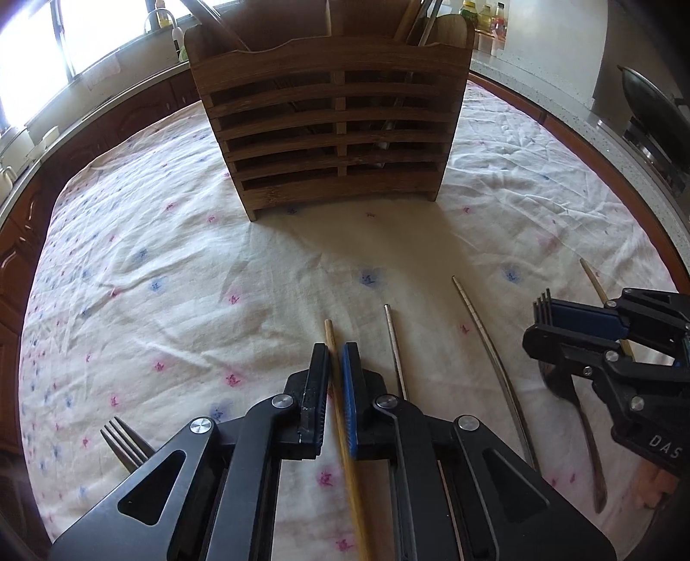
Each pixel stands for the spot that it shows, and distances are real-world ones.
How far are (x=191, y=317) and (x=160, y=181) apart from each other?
0.182m

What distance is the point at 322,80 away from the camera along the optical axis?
0.345 ft

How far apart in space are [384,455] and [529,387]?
102 millimetres

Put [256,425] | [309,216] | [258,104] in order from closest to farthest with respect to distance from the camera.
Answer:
[256,425] < [258,104] < [309,216]

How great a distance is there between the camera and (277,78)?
0.101 metres

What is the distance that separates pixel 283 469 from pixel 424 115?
0.655 feet

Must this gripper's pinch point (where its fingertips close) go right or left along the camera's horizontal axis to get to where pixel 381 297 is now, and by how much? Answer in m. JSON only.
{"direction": "right", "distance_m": 0.027}

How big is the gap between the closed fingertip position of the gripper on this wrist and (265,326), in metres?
0.037

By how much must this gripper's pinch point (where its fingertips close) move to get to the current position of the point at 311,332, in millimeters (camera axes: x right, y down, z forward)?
(-10, -10, 4)

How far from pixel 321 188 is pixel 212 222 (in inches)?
3.32

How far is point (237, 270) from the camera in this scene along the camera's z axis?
0.156 meters

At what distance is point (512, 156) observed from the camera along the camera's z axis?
0.732 feet

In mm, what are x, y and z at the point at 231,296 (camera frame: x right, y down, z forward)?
(-58, 8, 147)

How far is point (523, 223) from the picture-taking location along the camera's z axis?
170mm

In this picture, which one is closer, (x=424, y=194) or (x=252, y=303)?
(x=252, y=303)

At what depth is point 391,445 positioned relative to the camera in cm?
6.6

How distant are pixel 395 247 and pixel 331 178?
0.060m

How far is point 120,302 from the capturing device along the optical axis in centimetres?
14.8

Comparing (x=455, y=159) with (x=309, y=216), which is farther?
(x=455, y=159)

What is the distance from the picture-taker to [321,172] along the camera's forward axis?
16.1 centimetres

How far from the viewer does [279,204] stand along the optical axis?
0.571 ft

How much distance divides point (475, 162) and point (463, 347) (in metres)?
0.187

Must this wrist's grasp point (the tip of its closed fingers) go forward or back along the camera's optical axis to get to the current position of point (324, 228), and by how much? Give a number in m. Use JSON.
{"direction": "forward", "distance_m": 0.040}

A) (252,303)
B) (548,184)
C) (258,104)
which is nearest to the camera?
(258,104)

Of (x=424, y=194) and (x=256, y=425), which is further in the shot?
(x=424, y=194)

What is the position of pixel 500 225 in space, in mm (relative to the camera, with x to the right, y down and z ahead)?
(128, -43, 169)

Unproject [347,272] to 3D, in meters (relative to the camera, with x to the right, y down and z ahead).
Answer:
(0.009, -0.006, 0.152)
